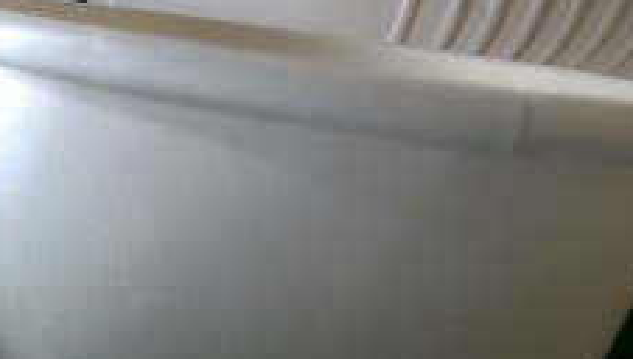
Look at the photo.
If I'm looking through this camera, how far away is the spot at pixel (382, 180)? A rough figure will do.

~5 centimetres

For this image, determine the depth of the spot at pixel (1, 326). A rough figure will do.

~6 centimetres

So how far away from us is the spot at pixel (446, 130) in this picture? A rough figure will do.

~5 centimetres

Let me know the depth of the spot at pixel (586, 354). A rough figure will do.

~7 centimetres

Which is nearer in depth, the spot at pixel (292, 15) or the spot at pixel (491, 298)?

the spot at pixel (491, 298)

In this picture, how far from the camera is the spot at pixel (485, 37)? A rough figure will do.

~22 centimetres

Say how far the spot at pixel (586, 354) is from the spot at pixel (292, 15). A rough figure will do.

~16 centimetres

